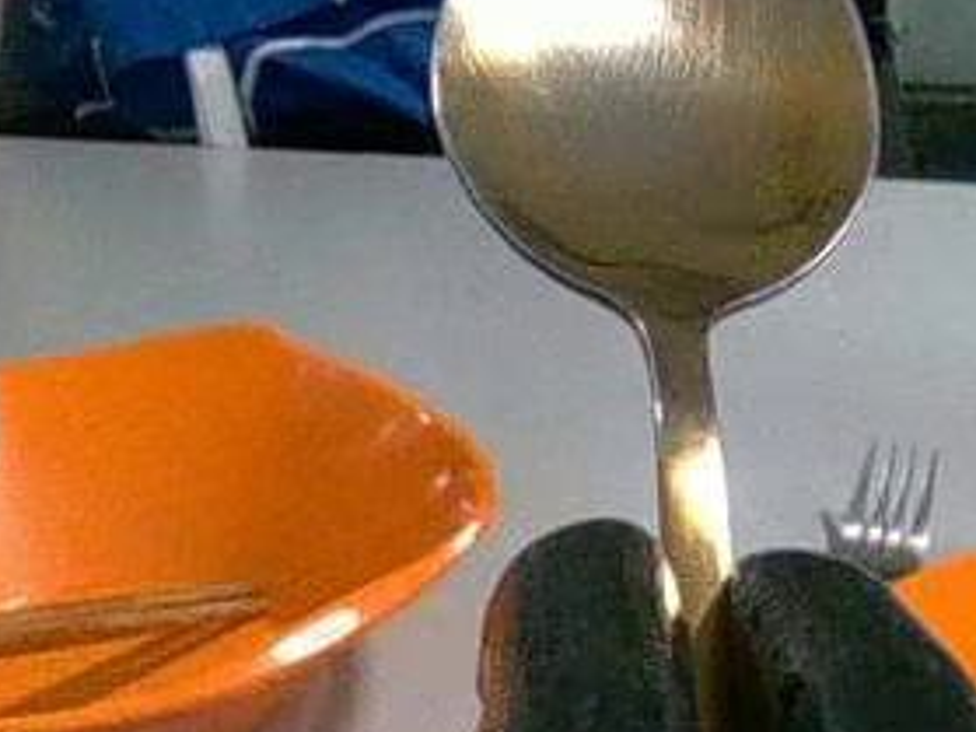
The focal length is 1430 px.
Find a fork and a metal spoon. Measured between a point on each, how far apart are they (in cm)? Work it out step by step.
Fork: pixel (879, 534), depth ≈ 39.8 cm
Metal spoon: pixel (652, 78), depth ≈ 13.2 cm
Offset across the image ≈ 8.8 cm
Depth offset = 39.8 − 13.2 = 26.6 cm
Total distance = √(offset across the image² + depth offset²) = √(8.8² + 26.6²) = 28.0 cm
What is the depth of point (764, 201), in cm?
13.3
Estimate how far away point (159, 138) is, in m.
0.935
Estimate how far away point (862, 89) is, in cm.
13.7
